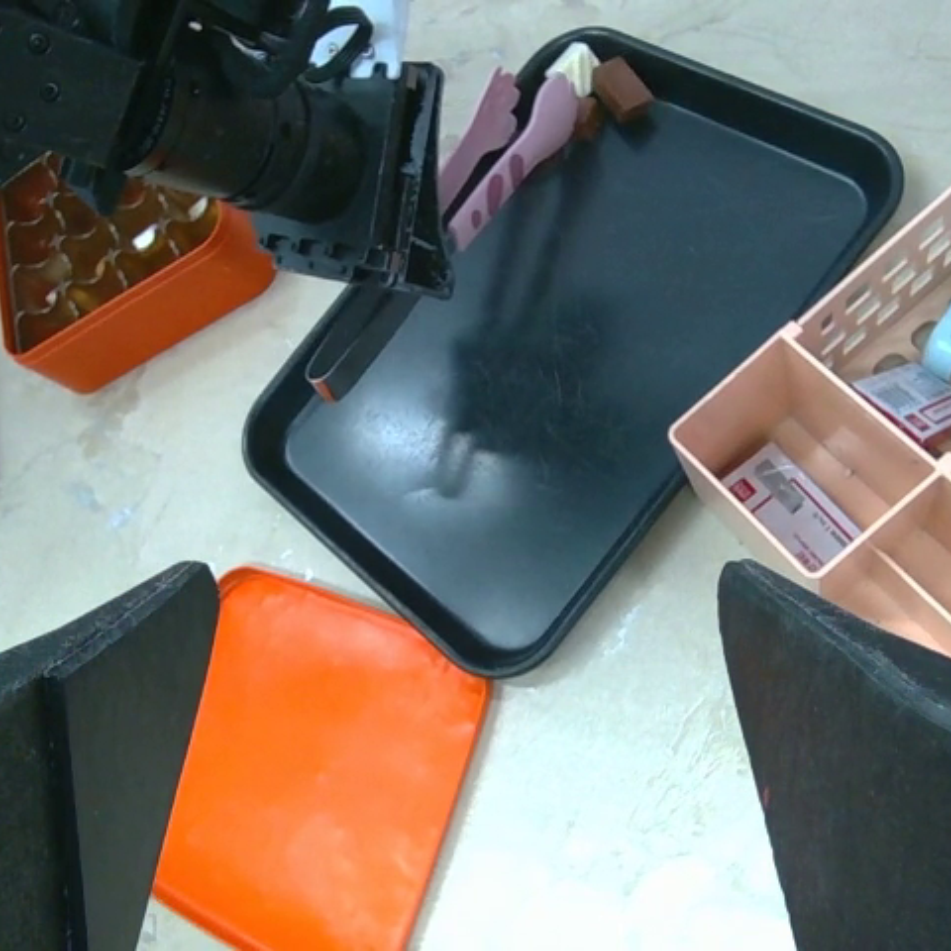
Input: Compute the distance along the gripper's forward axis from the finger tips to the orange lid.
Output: 111 millimetres
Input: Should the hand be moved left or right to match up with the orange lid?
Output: left
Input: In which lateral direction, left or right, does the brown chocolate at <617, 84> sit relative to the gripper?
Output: right
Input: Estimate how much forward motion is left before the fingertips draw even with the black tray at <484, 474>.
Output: 225 millimetres
